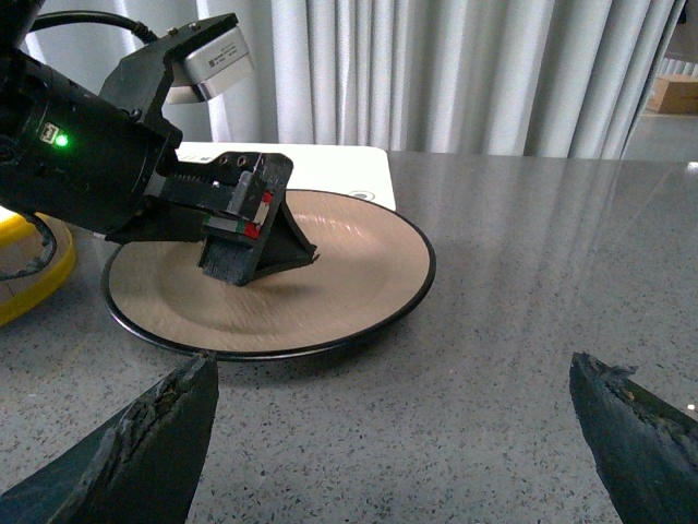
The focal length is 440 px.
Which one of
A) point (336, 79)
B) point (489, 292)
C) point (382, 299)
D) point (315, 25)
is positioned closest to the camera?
point (382, 299)

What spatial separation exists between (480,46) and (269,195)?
56.6cm

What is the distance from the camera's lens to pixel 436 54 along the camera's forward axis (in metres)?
0.647

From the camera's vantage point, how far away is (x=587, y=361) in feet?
0.311

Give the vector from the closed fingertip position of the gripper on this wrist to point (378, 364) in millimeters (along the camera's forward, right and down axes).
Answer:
(174, 11, 38)

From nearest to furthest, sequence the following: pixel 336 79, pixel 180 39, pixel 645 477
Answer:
pixel 645 477 < pixel 180 39 < pixel 336 79

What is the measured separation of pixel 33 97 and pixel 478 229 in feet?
1.267

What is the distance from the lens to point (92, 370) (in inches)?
10.52

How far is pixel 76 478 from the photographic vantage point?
0.064 m

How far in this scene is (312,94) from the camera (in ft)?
2.193

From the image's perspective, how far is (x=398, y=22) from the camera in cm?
60.2

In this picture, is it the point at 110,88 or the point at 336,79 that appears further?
the point at 336,79

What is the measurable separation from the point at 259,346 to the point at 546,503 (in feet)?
0.508

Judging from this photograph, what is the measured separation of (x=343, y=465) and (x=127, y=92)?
8.37 inches

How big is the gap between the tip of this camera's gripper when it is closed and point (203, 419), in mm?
41

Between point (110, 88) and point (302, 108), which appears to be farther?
point (302, 108)

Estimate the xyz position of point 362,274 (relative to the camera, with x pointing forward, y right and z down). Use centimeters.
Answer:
(32.1, 1.0, 0.5)

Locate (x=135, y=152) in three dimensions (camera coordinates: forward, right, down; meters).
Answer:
(0.204, -0.101, -0.054)

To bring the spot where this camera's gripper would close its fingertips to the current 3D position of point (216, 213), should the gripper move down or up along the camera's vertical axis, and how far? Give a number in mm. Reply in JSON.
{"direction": "up", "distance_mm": 49}

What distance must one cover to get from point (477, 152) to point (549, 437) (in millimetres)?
595

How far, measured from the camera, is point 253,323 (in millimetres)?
274

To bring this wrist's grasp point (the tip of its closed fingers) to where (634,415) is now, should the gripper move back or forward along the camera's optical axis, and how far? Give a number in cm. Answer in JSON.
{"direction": "back", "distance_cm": 2.1}

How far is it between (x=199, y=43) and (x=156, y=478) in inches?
8.23

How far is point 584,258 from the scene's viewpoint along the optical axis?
0.406 metres

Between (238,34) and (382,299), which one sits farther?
(382,299)

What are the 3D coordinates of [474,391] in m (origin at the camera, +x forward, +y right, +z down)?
(0.256, 0.074, 0.073)

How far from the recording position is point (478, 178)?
597mm
